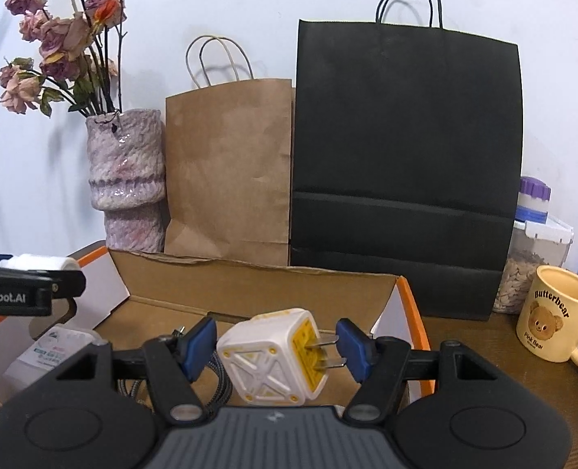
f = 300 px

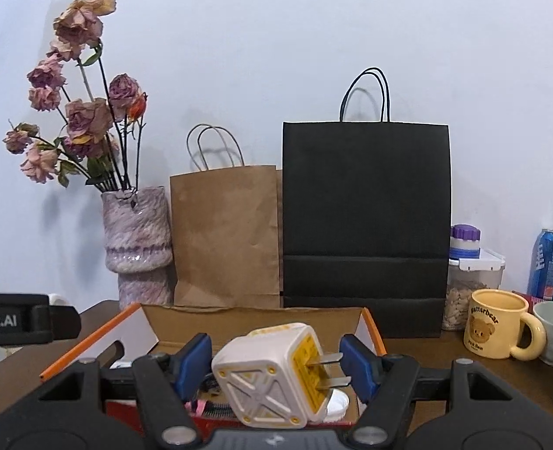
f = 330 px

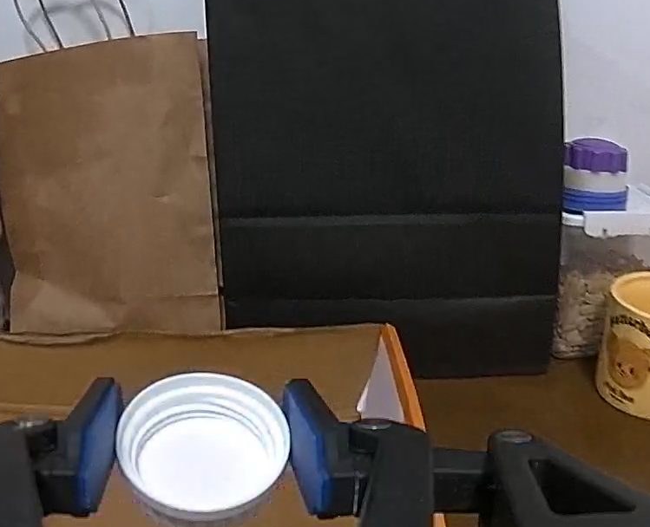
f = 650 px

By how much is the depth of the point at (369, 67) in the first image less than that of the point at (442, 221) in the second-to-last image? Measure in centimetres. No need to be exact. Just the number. 16
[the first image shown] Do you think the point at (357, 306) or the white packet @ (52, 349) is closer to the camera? white packet @ (52, 349)
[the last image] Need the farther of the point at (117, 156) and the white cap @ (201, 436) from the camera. point at (117, 156)
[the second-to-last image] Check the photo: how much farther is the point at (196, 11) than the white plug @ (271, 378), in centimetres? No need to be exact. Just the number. 46
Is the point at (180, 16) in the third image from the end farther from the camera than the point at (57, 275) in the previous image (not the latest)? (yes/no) No
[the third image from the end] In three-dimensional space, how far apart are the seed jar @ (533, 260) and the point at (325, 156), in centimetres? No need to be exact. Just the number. 27
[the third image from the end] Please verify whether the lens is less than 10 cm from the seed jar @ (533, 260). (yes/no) No
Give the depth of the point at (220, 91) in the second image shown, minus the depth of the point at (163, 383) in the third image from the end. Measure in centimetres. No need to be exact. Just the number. 51
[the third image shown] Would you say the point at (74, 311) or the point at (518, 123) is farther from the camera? point at (74, 311)
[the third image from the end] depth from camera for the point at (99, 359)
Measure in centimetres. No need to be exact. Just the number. 7
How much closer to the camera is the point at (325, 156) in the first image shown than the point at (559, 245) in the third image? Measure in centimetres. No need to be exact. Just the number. 14
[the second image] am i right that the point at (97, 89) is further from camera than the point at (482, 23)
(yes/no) Yes
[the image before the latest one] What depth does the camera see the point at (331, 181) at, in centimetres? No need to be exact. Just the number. 46
